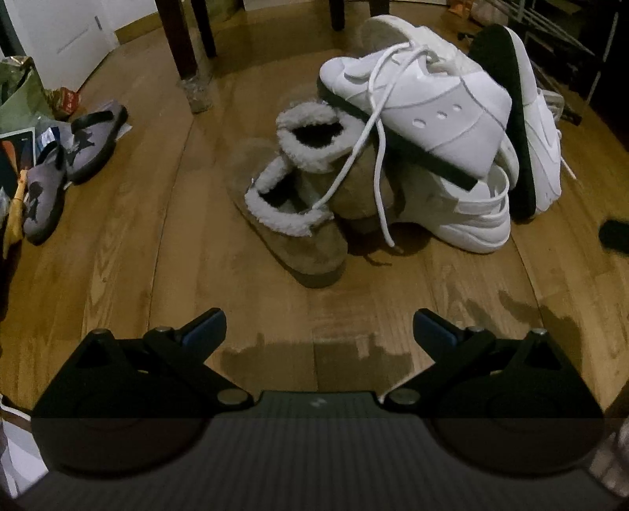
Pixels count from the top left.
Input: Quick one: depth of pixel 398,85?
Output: 200 millimeters
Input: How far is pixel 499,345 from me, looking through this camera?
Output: 86 millimeters
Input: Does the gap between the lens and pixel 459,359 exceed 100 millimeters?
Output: no
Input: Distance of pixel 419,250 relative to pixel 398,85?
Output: 200 millimeters
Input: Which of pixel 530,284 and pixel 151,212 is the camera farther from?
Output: pixel 151,212
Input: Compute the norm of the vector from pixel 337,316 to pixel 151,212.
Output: 324 millimeters
